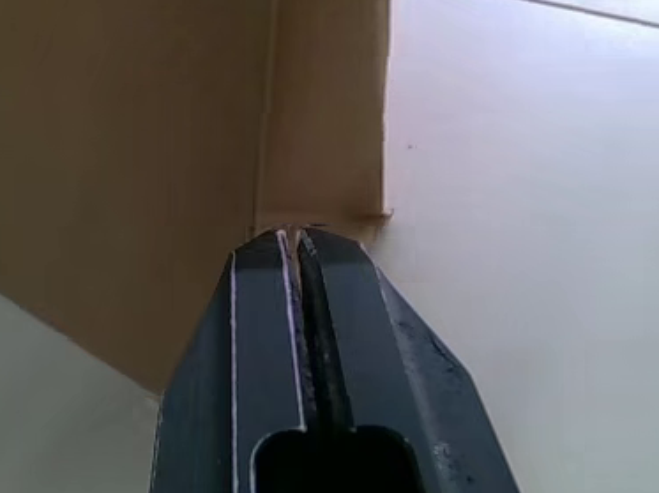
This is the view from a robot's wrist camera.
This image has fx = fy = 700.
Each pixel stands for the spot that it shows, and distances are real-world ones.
Give me the direct distance from point (174, 403) to point (223, 172). Answer in a sentence.
I'd say 5 cm.

Next, the distance between point (52, 336) and point (338, 294). Tell me briefly.
Estimated: 13 cm.

What's farther from the viewpoint: point (223, 172) or point (242, 308)? Answer in a sentence.
That's point (223, 172).

Tell me the distance between point (200, 188) and point (242, 308). Answer in a sentence.
That's roughly 5 cm.

point (52, 336) further from lens than point (200, 188)
Return a boolean.
true

Estimate the distance between the camera and point (258, 318). Tell me briefly.
Around 7 cm.

